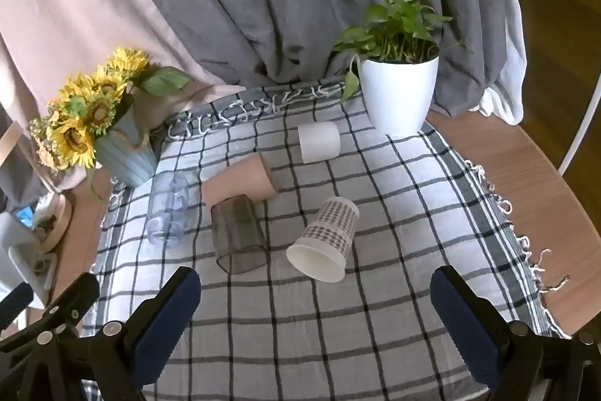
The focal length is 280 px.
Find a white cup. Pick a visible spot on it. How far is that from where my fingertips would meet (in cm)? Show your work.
Where the fingertips would meet: pixel (317, 265), depth: about 12.9 cm
White cup: pixel (319, 142), depth: about 44.9 cm
Forward = object depth - fingertip depth = 44.9 - 12.9 = 32.0 cm
Right of the fingertips: about 0.6 cm
Down from the fingertips: about -10.9 cm
Total distance = sqrt(forward^2 + right^2 + down^2) = sqrt(32.0^2 + 0.6^2 + (-10.9)^2) = 33.8 cm
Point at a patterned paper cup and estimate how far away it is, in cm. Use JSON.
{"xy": [325, 240], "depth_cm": 31.5}
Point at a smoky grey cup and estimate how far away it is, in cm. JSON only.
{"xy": [238, 235], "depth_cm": 34.9}
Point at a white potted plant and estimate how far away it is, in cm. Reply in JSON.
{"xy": [398, 93], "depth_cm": 42.0}
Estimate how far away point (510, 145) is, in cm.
45.3
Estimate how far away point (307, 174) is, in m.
0.48
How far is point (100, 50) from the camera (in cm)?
42.9
